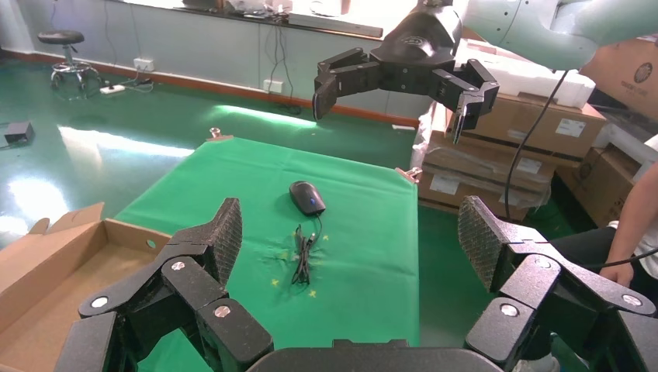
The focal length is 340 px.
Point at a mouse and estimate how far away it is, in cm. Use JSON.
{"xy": [305, 194], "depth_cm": 73.8}
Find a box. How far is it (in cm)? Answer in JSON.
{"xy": [71, 257], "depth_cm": 52.8}
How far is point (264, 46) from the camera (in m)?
3.012
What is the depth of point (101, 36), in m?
3.333
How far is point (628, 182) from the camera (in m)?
1.729
